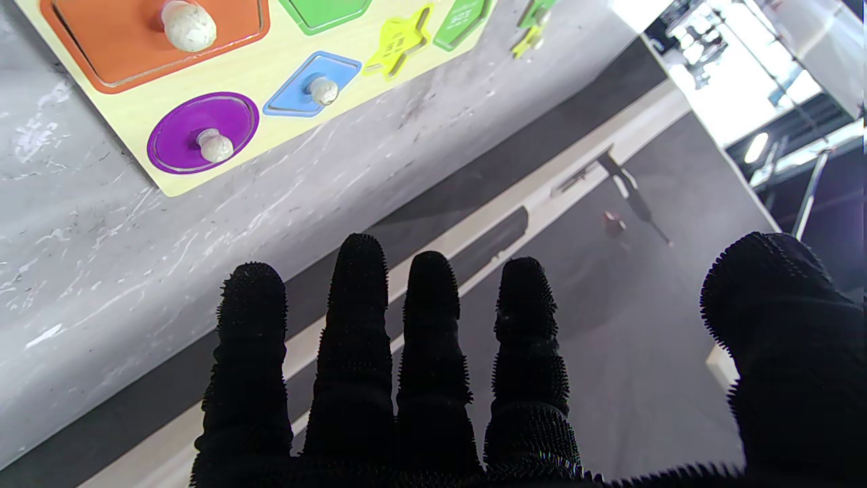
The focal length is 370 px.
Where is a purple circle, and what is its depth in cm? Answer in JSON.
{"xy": [221, 110], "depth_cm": 15.6}
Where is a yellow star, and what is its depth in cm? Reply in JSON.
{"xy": [404, 36], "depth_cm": 20.4}
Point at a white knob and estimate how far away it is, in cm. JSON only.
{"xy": [187, 22], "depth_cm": 10.6}
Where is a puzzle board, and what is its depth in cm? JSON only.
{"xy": [293, 53], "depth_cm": 15.7}
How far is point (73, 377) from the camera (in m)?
0.284
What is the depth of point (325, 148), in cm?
25.9
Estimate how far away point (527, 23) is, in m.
0.315
